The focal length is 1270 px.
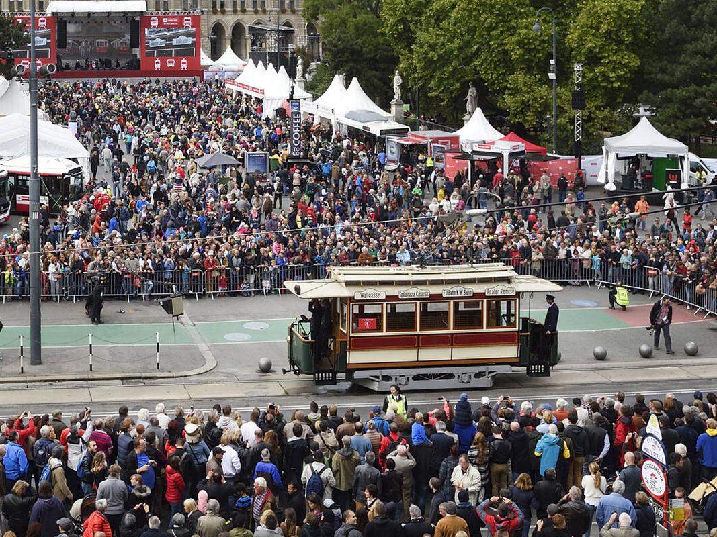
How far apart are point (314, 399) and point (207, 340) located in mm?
6264

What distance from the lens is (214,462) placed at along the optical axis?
678 inches

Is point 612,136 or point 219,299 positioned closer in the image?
point 219,299

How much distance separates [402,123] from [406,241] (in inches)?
1139

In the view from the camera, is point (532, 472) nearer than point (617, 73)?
Yes

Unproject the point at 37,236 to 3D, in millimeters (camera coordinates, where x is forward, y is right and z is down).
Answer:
(30220, -7643, -760)

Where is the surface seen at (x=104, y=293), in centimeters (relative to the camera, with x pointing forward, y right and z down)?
(3640, -728, 72)

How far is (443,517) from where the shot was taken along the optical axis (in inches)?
613

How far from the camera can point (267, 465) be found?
17.5 m

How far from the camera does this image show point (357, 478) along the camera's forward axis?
58.1 ft

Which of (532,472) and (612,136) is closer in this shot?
(532,472)

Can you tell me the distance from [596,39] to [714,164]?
398 inches

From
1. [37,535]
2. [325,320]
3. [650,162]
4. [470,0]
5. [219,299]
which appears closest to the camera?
[37,535]

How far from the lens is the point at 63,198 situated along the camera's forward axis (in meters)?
48.0

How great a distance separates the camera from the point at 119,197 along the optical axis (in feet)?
164

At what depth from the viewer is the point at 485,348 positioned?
2784cm

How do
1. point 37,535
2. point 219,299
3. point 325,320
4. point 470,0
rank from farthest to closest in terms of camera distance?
point 470,0
point 219,299
point 325,320
point 37,535

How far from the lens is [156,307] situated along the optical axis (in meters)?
35.9

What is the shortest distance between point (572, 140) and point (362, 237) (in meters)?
22.8

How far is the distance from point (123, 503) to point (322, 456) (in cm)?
292

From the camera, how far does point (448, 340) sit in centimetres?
2766

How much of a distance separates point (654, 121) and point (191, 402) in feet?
121

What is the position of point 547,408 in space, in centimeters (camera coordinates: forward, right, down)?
(2174, 323, 239)
